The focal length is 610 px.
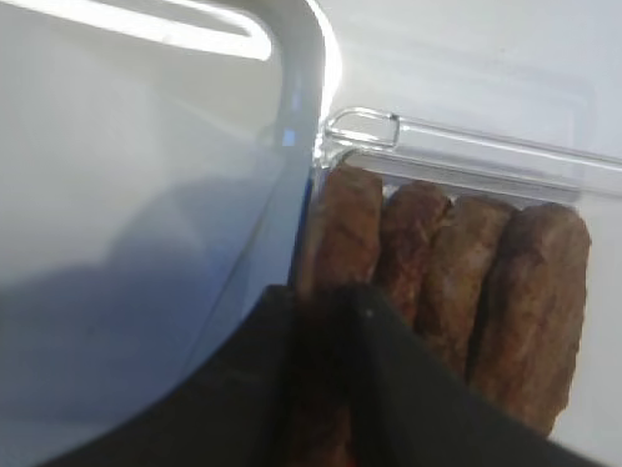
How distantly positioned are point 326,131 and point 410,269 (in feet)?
0.170

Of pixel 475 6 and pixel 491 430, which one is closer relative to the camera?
pixel 491 430

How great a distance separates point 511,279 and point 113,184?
0.132m

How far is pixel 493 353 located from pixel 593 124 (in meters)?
0.124

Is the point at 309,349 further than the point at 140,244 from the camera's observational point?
No

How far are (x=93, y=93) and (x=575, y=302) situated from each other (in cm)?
18.9

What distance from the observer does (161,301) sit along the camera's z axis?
0.214 m

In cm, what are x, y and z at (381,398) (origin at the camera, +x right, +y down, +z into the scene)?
(0.9, 2.1, 7.8)

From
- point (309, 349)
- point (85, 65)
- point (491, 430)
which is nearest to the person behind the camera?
point (491, 430)

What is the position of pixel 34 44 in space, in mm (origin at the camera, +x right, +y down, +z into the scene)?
(-86, -59, 191)

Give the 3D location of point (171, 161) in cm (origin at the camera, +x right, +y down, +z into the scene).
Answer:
(-4.7, -2.4, 20.8)

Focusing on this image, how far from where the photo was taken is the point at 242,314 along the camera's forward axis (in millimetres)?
222

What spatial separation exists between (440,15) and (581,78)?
69 millimetres

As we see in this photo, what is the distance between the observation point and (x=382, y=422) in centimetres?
7.2

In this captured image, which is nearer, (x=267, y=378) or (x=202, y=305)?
(x=267, y=378)

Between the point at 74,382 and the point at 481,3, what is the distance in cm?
20.2

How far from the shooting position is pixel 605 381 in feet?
0.906

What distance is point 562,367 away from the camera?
0.236 metres

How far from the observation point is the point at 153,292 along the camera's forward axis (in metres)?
0.213

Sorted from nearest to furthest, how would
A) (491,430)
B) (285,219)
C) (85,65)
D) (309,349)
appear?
(491,430), (309,349), (85,65), (285,219)

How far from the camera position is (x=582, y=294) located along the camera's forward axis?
23.8 centimetres

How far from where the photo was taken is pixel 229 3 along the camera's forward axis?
0.203 m

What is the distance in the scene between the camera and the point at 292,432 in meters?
0.117
